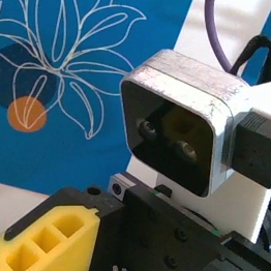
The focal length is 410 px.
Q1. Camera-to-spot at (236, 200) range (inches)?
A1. The depth is 6.5 inches.

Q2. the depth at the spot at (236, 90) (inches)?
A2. I'd estimate 5.3 inches.

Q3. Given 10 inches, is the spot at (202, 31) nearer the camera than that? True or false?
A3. False

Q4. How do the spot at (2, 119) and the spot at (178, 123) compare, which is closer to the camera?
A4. The spot at (178, 123), by the look of it.

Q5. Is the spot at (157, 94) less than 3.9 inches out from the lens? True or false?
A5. False

